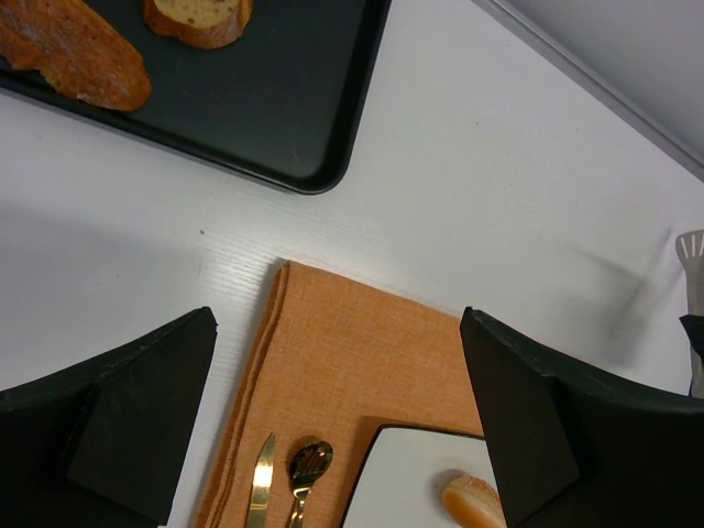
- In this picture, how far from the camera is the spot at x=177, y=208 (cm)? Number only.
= 33
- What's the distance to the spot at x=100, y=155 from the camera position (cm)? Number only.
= 31
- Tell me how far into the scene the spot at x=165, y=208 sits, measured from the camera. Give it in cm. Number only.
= 33
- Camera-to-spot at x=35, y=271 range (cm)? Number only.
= 29
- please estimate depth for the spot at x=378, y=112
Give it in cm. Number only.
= 41
